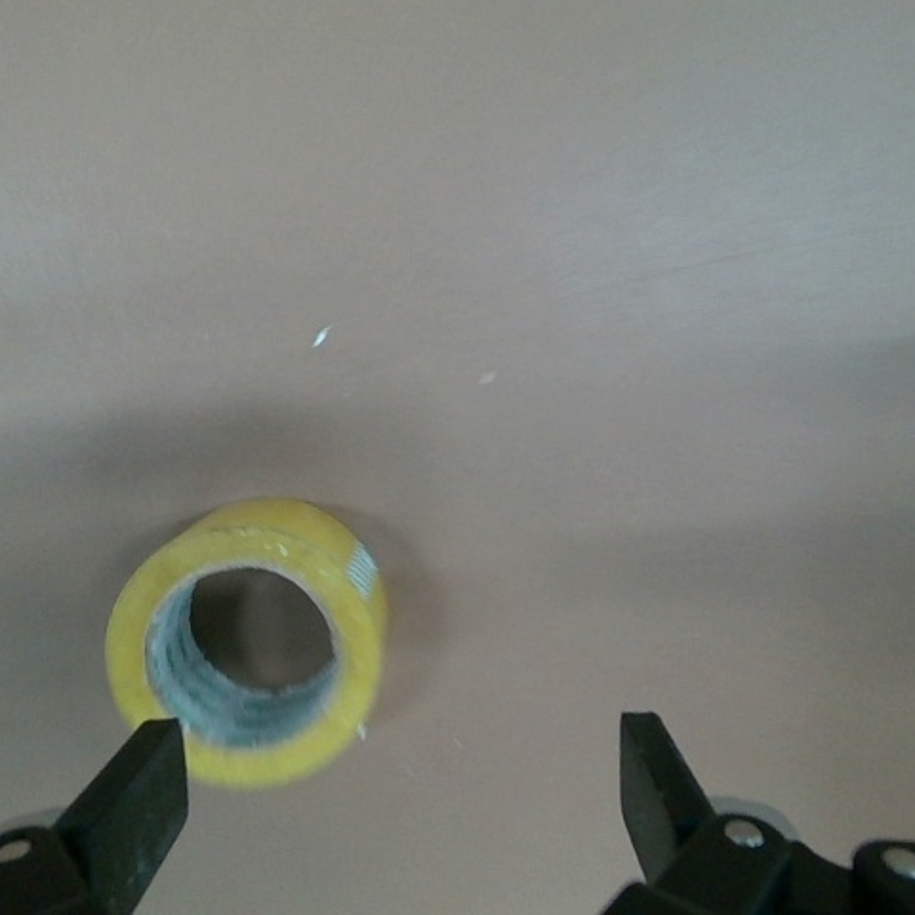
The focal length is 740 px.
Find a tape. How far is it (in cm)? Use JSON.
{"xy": [250, 734], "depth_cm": 30.7}
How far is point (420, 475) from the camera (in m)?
0.325
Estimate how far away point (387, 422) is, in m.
0.321
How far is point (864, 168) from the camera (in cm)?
30.5
